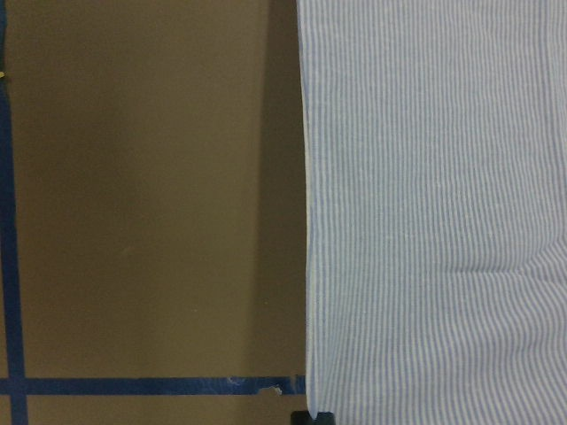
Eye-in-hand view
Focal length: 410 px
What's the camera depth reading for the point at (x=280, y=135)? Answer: 222mm
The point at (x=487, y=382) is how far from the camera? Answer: 202mm
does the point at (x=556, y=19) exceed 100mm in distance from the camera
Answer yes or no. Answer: yes
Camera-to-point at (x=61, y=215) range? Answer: 228mm
